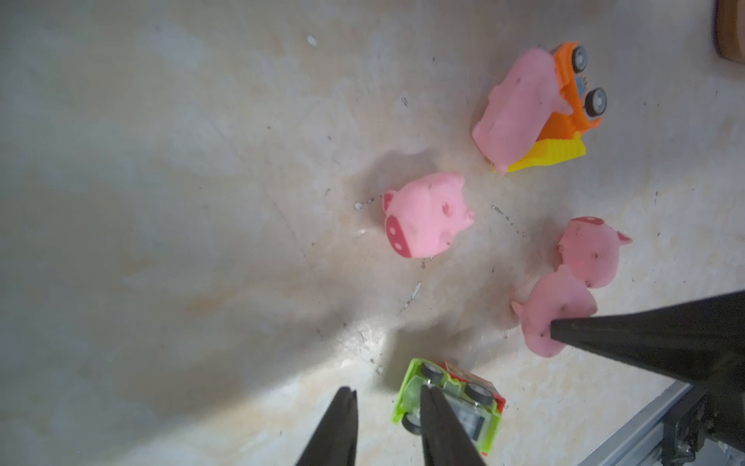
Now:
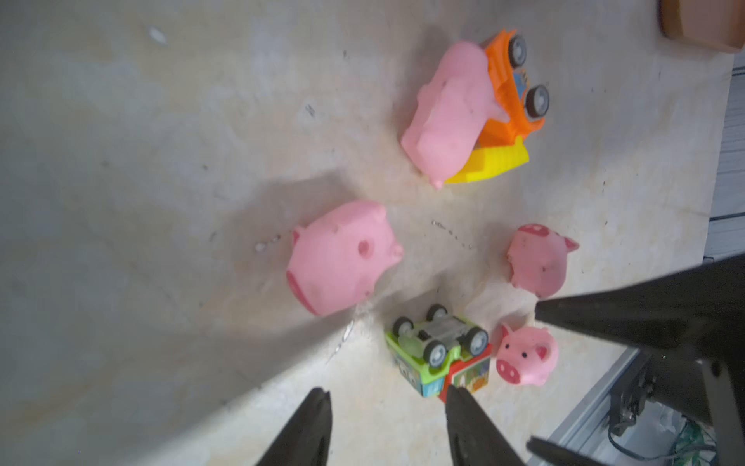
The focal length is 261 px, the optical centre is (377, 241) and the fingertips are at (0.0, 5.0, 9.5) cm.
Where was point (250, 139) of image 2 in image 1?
[360, 119]
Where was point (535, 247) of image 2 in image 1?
[588, 235]
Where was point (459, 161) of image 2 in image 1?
[526, 147]
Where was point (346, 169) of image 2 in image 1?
[427, 151]
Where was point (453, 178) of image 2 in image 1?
[518, 162]
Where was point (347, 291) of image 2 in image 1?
[434, 239]
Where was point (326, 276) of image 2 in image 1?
[420, 222]
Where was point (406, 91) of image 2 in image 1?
[478, 91]
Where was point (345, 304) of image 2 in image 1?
[432, 250]
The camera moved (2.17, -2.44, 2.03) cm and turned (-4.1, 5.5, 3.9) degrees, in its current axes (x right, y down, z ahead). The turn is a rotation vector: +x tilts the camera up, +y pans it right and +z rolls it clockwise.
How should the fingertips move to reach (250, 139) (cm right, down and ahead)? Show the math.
Match in image 1: (360, 119)
Lens distortion: small
Without the rotation = (360, 119) rotated by (4.1, -5.5, -3.9) degrees = (324, 96)
Shift in x = 324 - 250 = 74 px
Pixels from centre = 324 - 377 = -53 px
Depth = (focal length * move right - pixels from centre * move ahead) / shift = (261 * 2.17 - (-53) * 2.03) / 74 = (566.37 - (-107.59)) / 74 = 673.96 / 74 = 9.1 cm
Right of the camera ~ -4.5 cm
Down from the camera ~ -3.3 cm
Offset = (right, down, depth) - fingertips = (-4.5, -3.3, 9.1) - (0.0, 5.0, 9.5) = (-4.5, -8.3, -0.4) cm
Between the fingers? no
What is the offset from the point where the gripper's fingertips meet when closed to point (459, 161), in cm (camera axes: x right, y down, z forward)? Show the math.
Match in image 1: (526, 147)
Lens distortion: small
Without the rotation = (526, 147) rotated by (4.1, -5.5, -3.9) degrees = (491, 121)
Shift in y = 121 - 161 = -40 px
Pixels from centre = 121 - 241 = -120 px
Depth = (focal length * move down - pixels from centre * move ahead) / shift = (261 * (-2.44) - (-120) * 2.03) / (-40) = (-636.84 - (-243.6)) / (-40) = -393.24 / (-40) = 9.8 cm
Right of the camera ~ 3.1 cm
Down from the camera ~ -2.8 cm
Offset = (right, down, depth) - fingertips = (3.1, -2.8, 9.8) - (0.0, 5.0, 9.5) = (3.1, -7.8, 0.3) cm
Between the fingers? no
